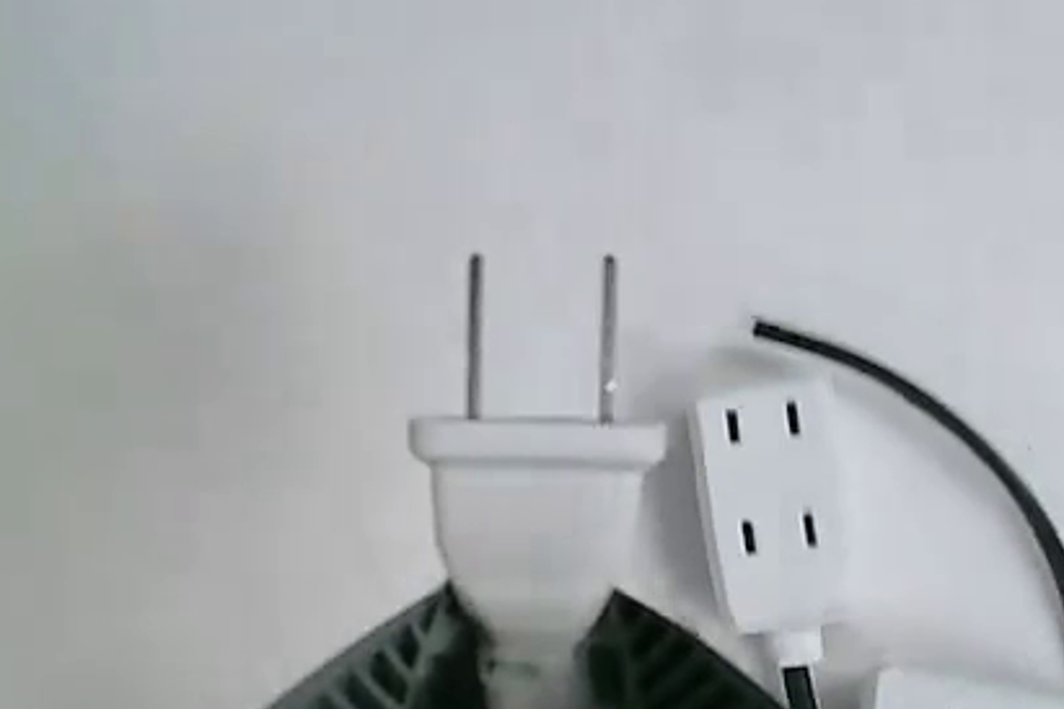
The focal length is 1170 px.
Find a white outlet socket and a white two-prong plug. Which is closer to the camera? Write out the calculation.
White outlet socket: pixel (767, 490), depth ≈ 24.7 cm
White two-prong plug: pixel (532, 485), depth ≈ 12.0 cm
Depths: 12.0 < 24.7
Closer to the camera: white two-prong plug
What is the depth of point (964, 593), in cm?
25.2
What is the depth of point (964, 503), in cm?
25.5
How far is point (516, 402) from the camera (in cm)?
26.7
